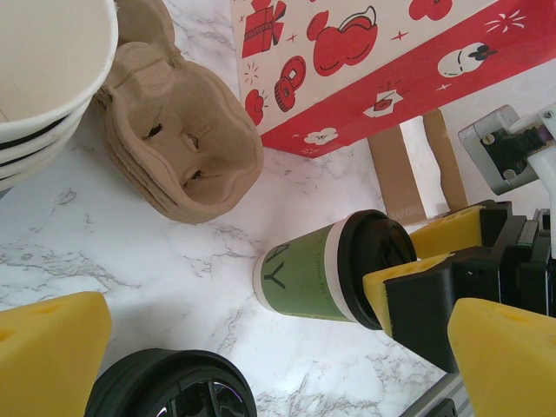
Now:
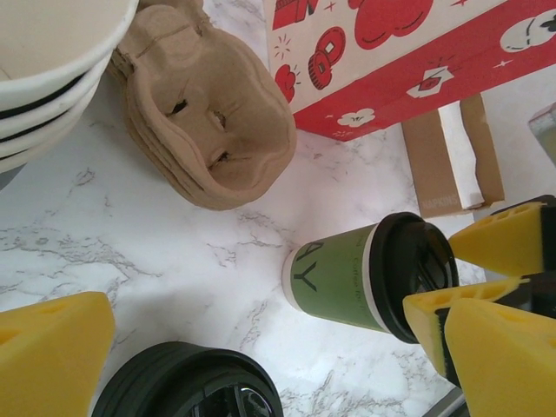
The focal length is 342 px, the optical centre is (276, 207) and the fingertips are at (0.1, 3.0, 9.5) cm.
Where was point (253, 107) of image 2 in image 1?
[223, 129]
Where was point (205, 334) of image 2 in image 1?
[183, 341]
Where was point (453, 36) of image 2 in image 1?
[396, 64]
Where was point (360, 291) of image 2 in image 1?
[324, 283]
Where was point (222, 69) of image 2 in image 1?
[194, 96]
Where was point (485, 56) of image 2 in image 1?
[427, 80]
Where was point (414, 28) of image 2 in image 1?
[363, 58]
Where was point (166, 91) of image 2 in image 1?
[142, 117]
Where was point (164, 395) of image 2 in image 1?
[143, 391]
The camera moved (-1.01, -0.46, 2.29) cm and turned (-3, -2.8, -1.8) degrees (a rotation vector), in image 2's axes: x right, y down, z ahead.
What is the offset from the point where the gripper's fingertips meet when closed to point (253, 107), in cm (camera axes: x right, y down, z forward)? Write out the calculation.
Match in image 1: (223, 129)
Lens distortion: small
Corrected for the turn = (223, 129) rotated by (3, 2.8, 1.8) degrees = (242, 109)
Parallax in x = 242 − 253 = -11 px
Pixels from centre = 242 − 276 = -34 px
Depth = (focal length × move right − pixels from centre × move ahead) / parallax = (342 × (-1.01) − (-34) × 2.29) / (-11) = (-345.42 − (-77.86)) / (-11) = -267.56 / (-11) = 24.3 cm
Right of the camera = (x − centre x) × depth / focal length = (253 − 276) × 24.3 / 342 = -1.6 cm
Down from the camera = (y − centre y) × depth / focal length = (107 − 207) × 24.3 / 342 = -7.1 cm
Offset = (right, down, depth) − fingertips = (-1.6, -7.1, 24.3) − (0.1, 3.0, 9.5) = (-1.7, -10.1, 14.8) cm
Between the fingers? no
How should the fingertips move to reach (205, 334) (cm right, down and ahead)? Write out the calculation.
Match in image 1: (183, 341)
Lens distortion: small
Corrected for the turn = (183, 341) rotated by (3, 2.8, 1.8) degrees = (199, 317)
Parallax in y = 317 − 334 = -17 px
Pixels from centre = 317 − 207 = 110 px
Depth = (focal length × move down − pixels from centre × move ahead) / parallax = (342 × (-0.46) − 110 × 2.29) / (-17) = (-157.32 − 251.9) / (-17) = -409.22 / (-17) = 24.1 cm
Right of the camera ≈ -5.1 cm
Down from the camera ≈ 9.1 cm
Offset = (right, down, depth) − fingertips = (-5.1, 9.1, 24.1) − (0.1, 3.0, 9.5) = (-5.2, 6.1, 14.6) cm
Between the fingers? no
